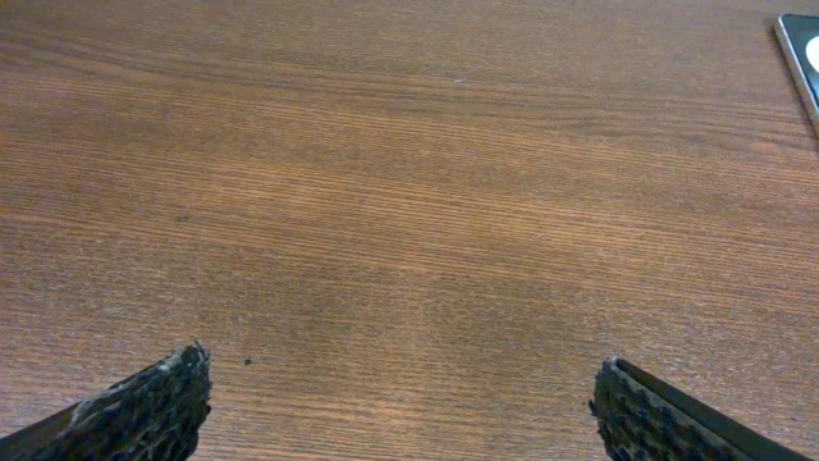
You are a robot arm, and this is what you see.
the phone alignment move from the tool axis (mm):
right by 280; up by 73
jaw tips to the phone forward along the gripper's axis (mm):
262
